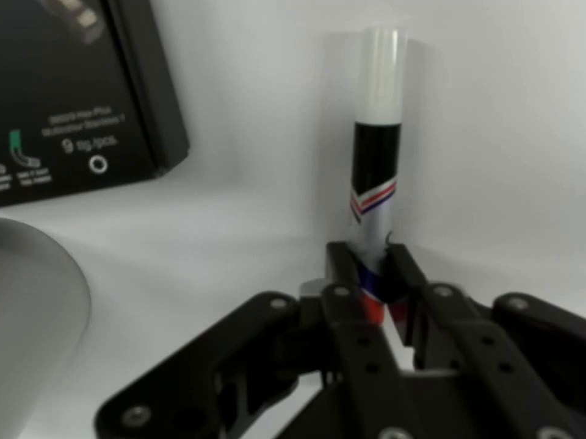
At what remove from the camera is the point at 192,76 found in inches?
6.06

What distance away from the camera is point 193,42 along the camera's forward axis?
0.15m

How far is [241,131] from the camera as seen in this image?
0.16m

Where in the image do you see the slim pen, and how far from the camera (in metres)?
(375,158), 0.149 metres

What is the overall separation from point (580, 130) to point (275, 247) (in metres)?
0.12

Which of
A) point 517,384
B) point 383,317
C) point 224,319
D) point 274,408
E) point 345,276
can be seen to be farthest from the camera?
point 274,408

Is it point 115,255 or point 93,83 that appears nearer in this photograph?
point 93,83

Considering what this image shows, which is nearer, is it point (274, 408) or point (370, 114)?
point (370, 114)

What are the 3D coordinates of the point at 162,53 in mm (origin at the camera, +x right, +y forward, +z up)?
(-43, 148, 55)

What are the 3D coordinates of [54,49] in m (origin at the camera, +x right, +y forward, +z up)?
(-0.064, 0.120, 0.046)

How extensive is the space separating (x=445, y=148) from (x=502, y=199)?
3.1 centimetres

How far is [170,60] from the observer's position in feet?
0.50

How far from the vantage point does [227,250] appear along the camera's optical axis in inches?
7.03

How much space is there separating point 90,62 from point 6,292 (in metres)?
0.08

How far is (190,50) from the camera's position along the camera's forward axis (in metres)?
0.15

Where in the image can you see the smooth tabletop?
[536,121]

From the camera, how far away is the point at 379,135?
0.15m

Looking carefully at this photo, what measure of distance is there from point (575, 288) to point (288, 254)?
11.8cm

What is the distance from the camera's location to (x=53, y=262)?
16.9cm
